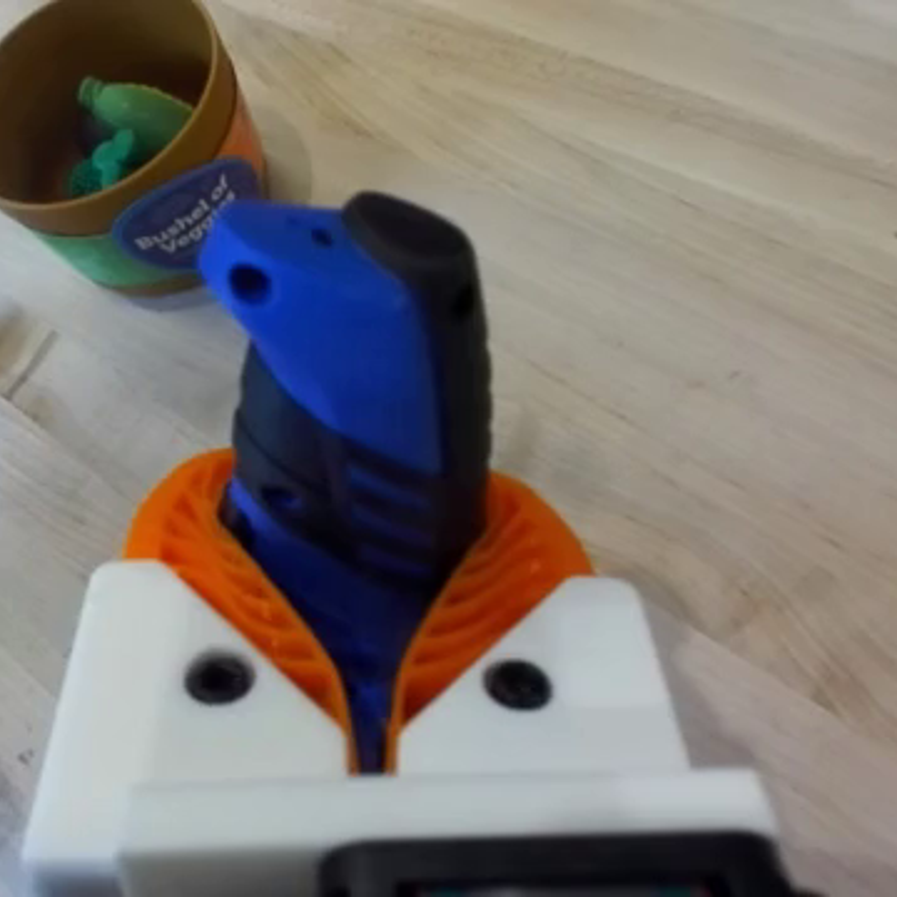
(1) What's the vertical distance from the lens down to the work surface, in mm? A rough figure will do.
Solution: 385 mm
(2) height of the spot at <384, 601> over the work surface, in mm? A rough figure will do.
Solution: 252 mm
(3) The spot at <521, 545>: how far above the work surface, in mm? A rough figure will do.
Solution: 251 mm
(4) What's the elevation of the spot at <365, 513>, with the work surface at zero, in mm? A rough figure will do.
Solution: 263 mm
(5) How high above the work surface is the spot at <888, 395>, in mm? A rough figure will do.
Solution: 0 mm
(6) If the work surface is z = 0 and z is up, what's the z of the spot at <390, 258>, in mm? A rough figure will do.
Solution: 288 mm
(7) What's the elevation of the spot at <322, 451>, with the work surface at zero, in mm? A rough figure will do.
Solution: 272 mm
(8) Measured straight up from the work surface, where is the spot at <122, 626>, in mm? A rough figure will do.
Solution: 279 mm
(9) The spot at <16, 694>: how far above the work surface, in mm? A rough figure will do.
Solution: 0 mm
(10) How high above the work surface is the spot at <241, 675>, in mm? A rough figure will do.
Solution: 276 mm
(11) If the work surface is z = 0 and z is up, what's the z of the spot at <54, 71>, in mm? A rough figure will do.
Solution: 86 mm
